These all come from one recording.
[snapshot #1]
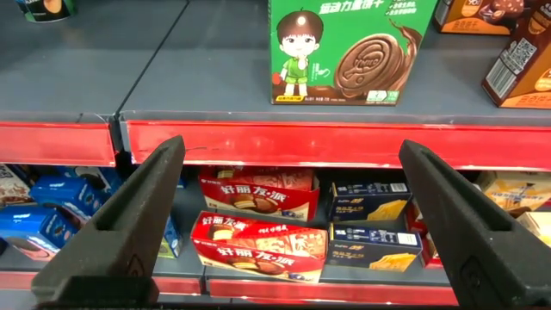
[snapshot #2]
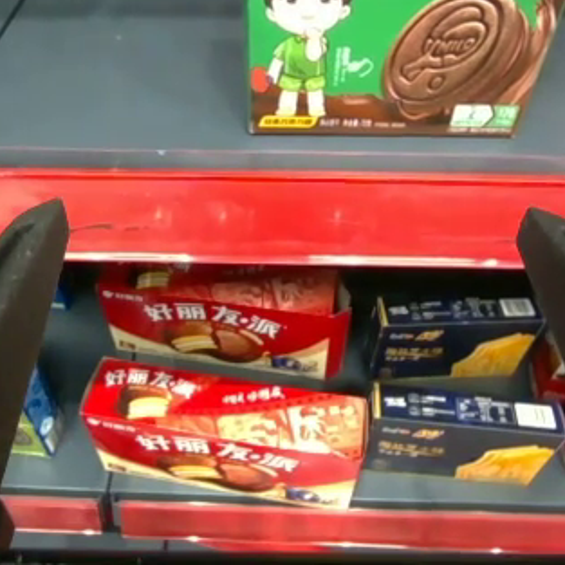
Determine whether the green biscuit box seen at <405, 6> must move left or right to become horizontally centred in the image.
Left.
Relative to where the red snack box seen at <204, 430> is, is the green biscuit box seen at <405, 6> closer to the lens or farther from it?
Closer.
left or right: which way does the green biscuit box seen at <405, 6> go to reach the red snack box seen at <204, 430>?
Left.
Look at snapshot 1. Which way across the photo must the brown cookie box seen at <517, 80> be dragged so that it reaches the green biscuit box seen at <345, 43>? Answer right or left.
Left.
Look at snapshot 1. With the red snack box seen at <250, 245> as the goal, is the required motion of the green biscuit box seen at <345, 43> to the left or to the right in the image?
Left.
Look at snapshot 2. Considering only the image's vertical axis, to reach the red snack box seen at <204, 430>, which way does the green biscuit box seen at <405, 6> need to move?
Down.
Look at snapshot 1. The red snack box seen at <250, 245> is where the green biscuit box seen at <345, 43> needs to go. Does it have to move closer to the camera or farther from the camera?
Farther.
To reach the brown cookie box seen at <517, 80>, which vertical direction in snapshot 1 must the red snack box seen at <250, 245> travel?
Up.
